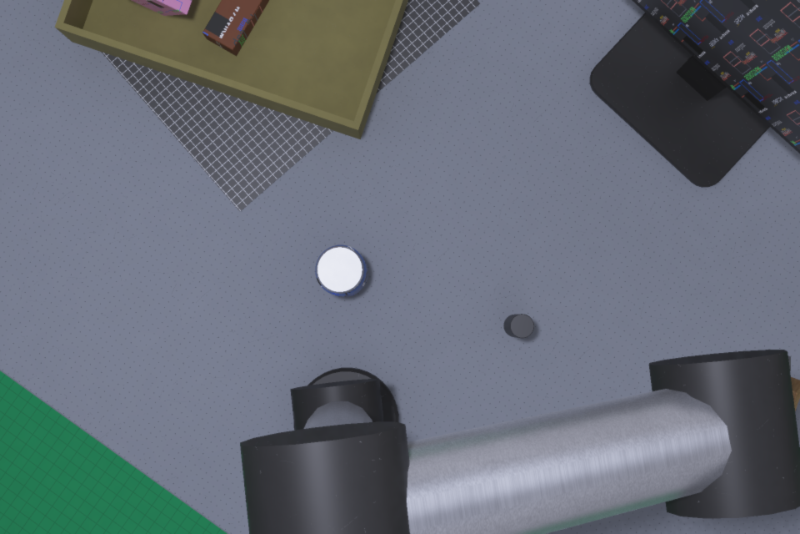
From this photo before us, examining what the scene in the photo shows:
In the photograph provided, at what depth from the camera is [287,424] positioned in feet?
4.793

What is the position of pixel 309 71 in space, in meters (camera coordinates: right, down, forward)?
(-0.118, -0.256, 1.480)

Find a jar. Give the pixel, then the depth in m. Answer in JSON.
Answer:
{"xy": [341, 270], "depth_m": 1.370}

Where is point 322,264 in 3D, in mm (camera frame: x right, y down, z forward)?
(-94, -3, 1371)

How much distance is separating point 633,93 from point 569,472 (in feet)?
2.781

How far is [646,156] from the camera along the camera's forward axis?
147.7 cm

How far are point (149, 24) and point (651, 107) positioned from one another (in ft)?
2.178

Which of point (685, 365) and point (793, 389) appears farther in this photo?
point (793, 389)

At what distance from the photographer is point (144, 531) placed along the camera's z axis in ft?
7.228

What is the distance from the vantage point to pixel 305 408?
124.8 cm

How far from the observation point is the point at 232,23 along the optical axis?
144.7cm

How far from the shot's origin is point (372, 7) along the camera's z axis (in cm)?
148.4

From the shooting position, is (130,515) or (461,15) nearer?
(461,15)

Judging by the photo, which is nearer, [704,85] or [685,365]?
[685,365]

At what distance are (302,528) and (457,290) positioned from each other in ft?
2.778

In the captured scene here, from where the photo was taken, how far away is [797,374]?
1.463 metres

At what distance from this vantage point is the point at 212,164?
1476 millimetres

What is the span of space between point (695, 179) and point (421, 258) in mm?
369
